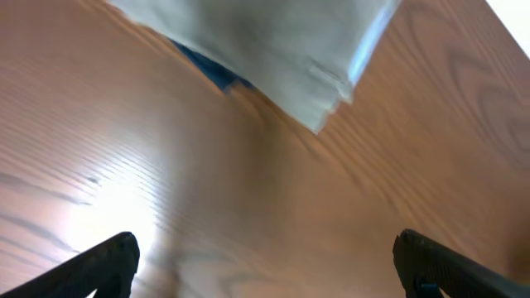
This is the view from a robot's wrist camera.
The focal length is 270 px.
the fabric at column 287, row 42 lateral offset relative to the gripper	right: 22 mm
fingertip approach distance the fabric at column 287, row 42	223 mm
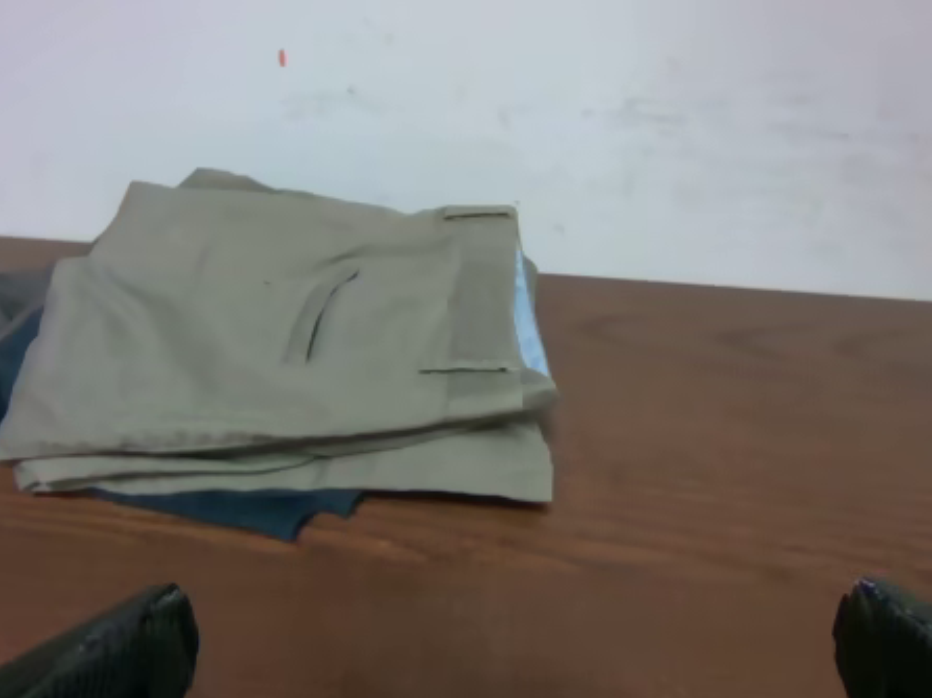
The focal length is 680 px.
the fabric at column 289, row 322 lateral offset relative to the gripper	left: 121 mm
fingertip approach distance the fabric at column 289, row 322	264 mm
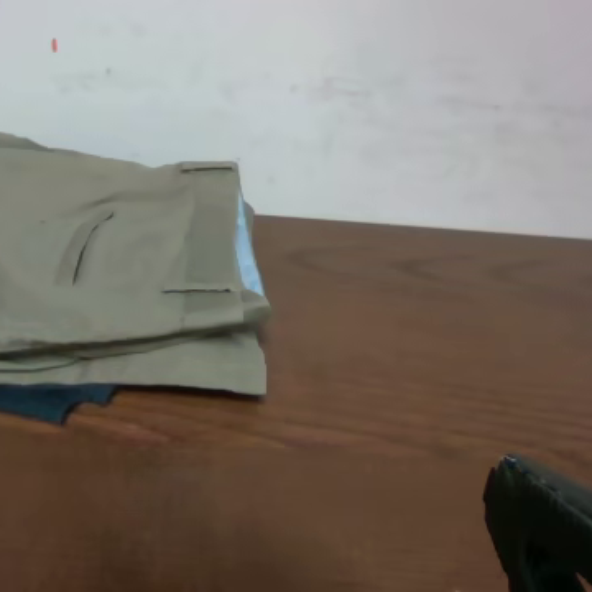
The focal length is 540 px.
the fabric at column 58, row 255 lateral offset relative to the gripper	left: 119 mm
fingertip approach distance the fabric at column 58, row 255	263 mm
